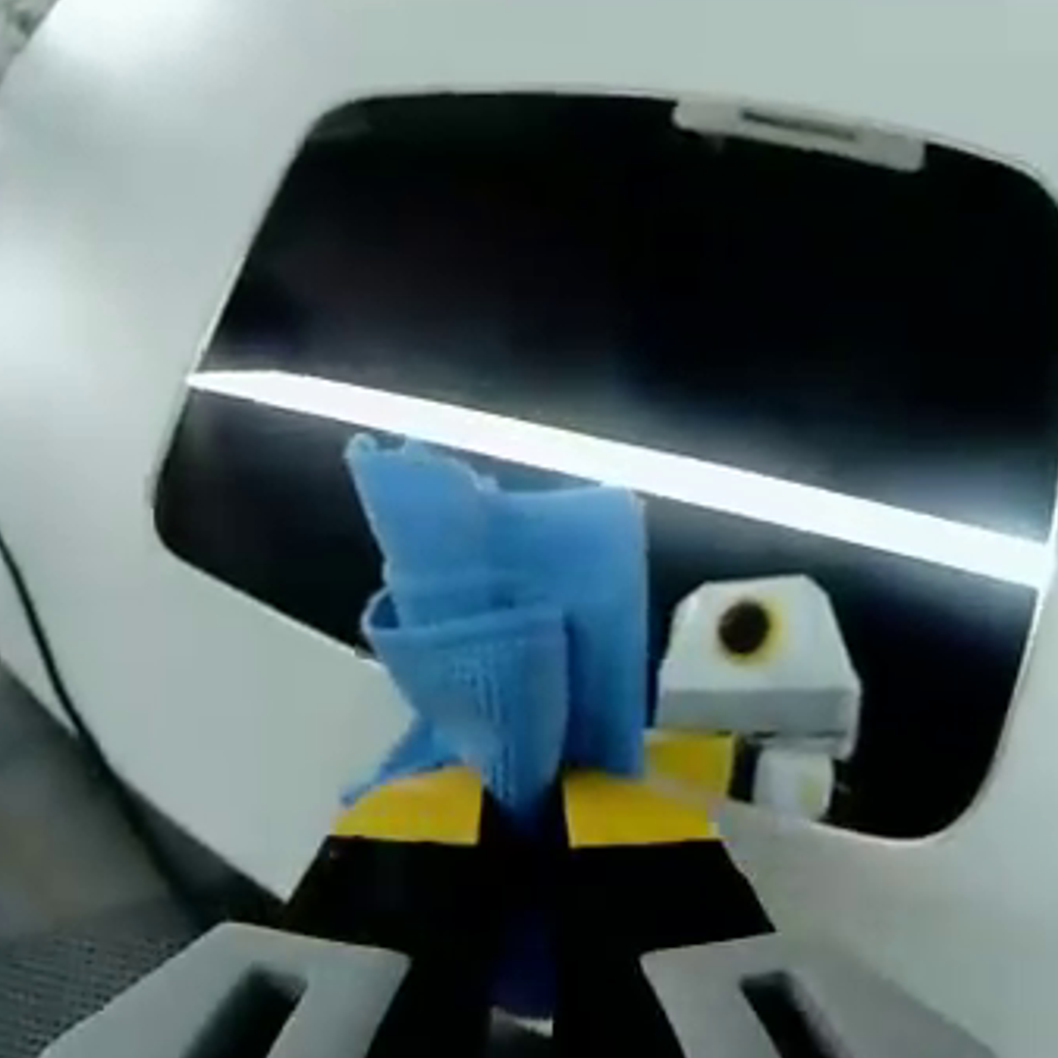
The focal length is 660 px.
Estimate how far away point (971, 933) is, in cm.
8.9
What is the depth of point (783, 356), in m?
0.132
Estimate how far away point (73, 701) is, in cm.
19.3
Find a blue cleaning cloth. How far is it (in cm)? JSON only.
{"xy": [507, 629], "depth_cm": 9.6}
